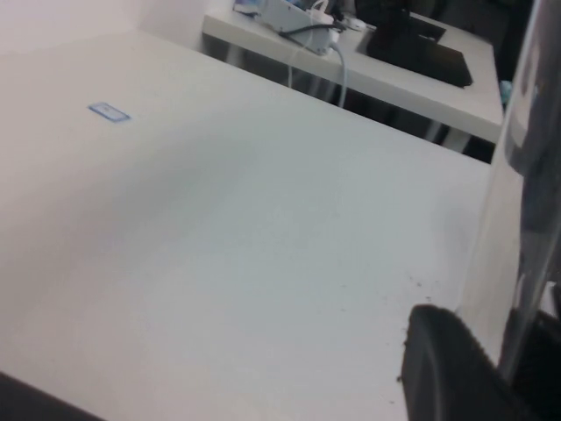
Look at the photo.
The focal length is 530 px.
the spot at pixel (68, 212) z distance from camera: 39 cm
the spot at pixel (116, 89) z distance from camera: 61 cm
the spot at pixel (420, 338) z distance from camera: 11 cm
the spot at pixel (176, 174) z distance from camera: 48 cm
the spot at pixel (255, 155) z distance from camera: 57 cm
the spot at pixel (113, 96) z distance from camera: 59 cm
measured distance the spot at pixel (176, 174) to the spot at pixel (68, 212): 12 cm
the spot at pixel (186, 217) depth estimate: 43 cm
